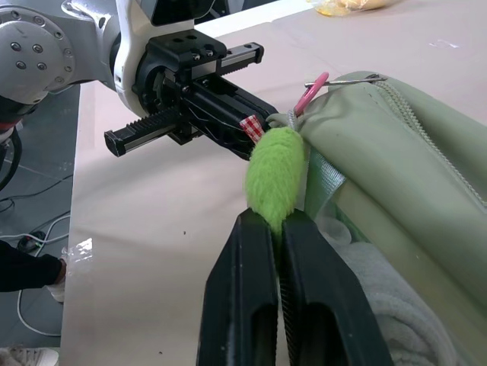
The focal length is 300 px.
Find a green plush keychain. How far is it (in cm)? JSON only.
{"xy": [275, 174], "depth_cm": 8.9}
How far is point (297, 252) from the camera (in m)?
0.070
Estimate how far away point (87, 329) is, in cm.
23.6
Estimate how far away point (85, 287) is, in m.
0.262
